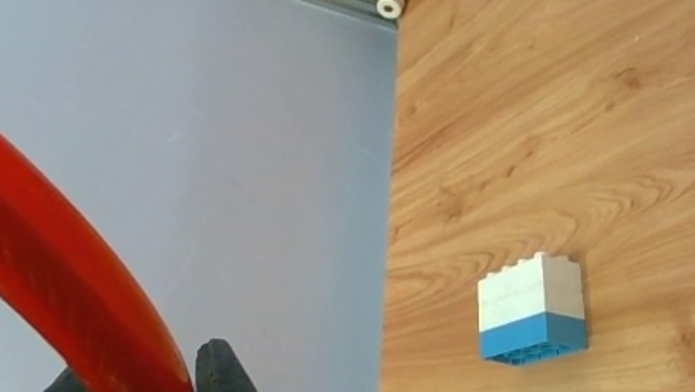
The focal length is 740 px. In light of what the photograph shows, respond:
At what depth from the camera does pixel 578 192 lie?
1.774 feet

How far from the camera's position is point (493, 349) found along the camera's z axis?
1.712 feet

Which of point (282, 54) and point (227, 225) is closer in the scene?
point (227, 225)

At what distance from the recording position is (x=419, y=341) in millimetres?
659

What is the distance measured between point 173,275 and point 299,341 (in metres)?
0.145

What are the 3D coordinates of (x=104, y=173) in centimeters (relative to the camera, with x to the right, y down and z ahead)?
(-23.5, -2.3, 69.6)

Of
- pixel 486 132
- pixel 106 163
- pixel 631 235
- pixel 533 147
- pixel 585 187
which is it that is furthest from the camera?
pixel 106 163

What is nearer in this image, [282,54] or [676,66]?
[676,66]

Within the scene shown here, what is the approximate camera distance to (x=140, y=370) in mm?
83

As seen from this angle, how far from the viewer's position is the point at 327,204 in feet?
2.631

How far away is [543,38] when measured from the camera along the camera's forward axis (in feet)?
2.020

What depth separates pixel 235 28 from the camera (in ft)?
2.657

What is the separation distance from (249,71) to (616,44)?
381mm

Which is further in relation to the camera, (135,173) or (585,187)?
(135,173)

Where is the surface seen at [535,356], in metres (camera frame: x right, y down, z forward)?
(0.122, 0.108, 0.521)

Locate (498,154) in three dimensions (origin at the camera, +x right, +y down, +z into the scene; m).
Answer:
(0.115, -0.031, 0.628)

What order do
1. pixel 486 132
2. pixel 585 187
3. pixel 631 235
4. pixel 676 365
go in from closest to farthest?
pixel 676 365 < pixel 631 235 < pixel 585 187 < pixel 486 132

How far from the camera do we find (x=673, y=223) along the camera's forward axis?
0.467 m

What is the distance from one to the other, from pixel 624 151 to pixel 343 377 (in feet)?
1.195

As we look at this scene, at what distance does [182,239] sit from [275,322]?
12.5 centimetres

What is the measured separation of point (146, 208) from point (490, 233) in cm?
31.9

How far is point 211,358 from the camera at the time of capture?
0.119 metres

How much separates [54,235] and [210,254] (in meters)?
0.663
